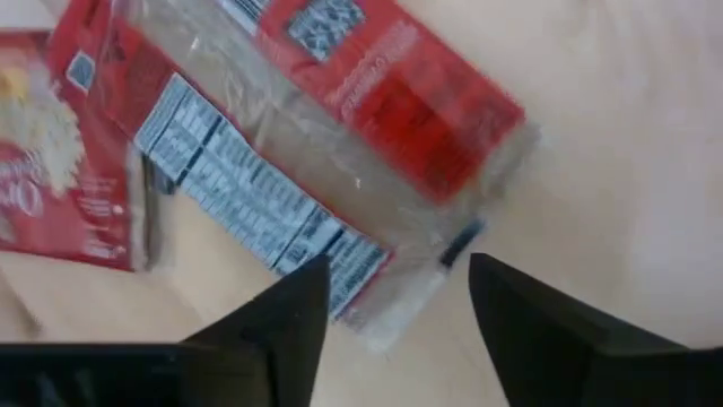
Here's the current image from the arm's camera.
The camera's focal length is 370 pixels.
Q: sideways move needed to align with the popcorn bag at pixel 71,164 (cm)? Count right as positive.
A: -14.4
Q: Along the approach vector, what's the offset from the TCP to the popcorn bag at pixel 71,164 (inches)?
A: 2.6
